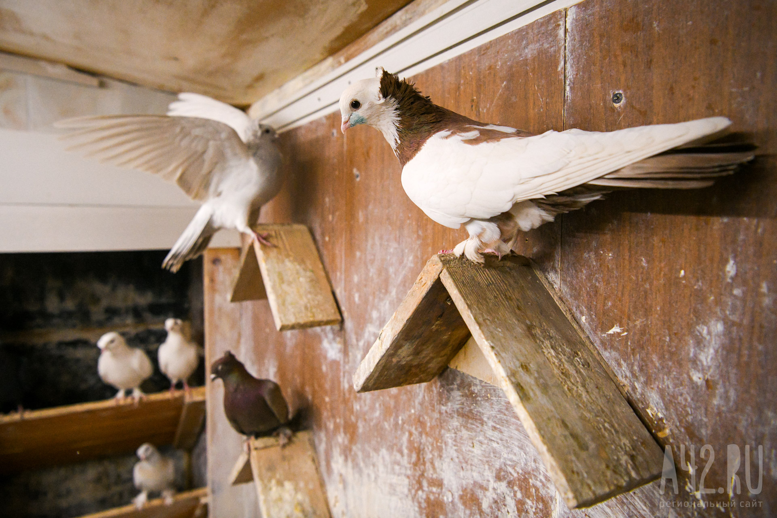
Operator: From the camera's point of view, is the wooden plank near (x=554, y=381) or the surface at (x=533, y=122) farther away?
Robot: The surface at (x=533, y=122).
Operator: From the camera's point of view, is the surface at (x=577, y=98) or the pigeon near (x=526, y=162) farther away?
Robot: The surface at (x=577, y=98).
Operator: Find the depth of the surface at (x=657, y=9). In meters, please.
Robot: Around 0.411 meters.
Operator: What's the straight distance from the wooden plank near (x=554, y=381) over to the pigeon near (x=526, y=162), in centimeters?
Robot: Around 17.2 centimeters.
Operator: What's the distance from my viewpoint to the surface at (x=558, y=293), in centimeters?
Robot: Around 49.4 centimeters.
